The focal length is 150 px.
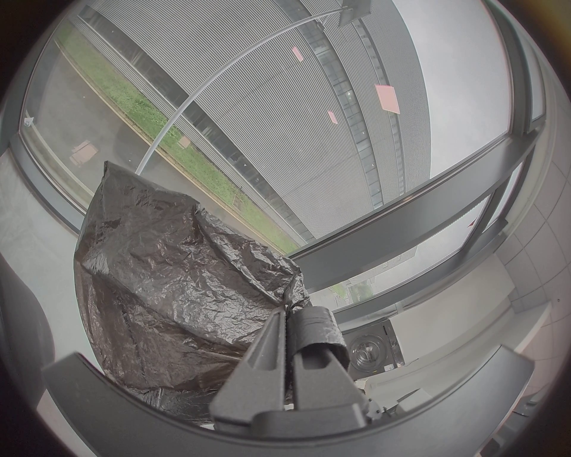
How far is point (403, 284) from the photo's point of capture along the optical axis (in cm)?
145.1

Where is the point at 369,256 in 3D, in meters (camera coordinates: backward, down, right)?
(-0.490, 0.093, 0.284)

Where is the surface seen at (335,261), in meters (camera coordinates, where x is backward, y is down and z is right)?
(-0.534, 0.118, 0.174)

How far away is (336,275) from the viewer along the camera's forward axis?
0.50m

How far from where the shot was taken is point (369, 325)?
1.67 m

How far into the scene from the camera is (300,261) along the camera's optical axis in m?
0.61

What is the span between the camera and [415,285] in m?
1.40

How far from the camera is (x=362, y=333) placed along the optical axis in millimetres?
1646

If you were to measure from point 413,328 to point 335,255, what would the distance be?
1.94m

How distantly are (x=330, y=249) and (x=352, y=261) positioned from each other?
0.313 feet

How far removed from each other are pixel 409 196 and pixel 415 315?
6.270 ft

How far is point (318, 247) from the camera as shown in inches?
23.44

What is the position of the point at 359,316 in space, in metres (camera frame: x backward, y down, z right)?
(-1.671, 1.091, 0.921)

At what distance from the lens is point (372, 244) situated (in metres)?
0.50

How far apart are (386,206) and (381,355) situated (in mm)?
1968

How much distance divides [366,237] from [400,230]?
13.0cm

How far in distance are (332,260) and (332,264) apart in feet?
0.04

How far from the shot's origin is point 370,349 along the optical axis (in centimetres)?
153.7
